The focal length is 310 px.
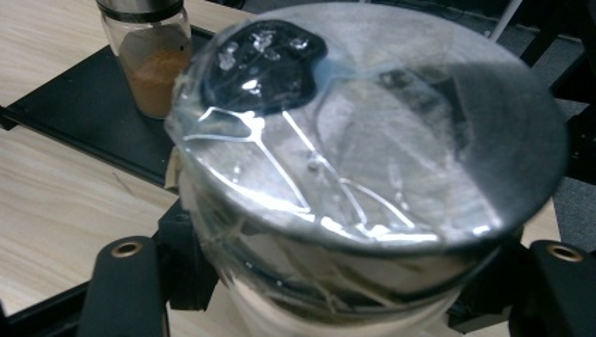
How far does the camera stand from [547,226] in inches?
10.48

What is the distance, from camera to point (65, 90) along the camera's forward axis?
294mm

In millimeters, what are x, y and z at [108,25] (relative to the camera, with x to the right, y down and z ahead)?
(-133, -101, 215)

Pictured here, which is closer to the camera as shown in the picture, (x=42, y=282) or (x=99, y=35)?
(x=42, y=282)

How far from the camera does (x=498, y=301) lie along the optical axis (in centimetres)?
7.6

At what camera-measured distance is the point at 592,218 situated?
1.200 meters

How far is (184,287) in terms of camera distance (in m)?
0.075

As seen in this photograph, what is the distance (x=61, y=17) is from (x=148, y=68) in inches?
10.38

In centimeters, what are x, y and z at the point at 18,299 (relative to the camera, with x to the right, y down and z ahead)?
(-16.9, 8.0, 18.5)

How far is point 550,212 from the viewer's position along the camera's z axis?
0.900 feet

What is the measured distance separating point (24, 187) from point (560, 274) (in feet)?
1.021

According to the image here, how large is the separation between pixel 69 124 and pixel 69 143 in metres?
0.023

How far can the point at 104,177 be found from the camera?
246 mm

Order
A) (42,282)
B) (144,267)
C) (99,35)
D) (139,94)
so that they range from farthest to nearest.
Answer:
(99,35)
(139,94)
(42,282)
(144,267)

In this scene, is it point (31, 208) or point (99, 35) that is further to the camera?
point (99, 35)

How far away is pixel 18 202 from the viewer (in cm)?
22.3

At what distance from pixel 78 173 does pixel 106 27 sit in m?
0.116
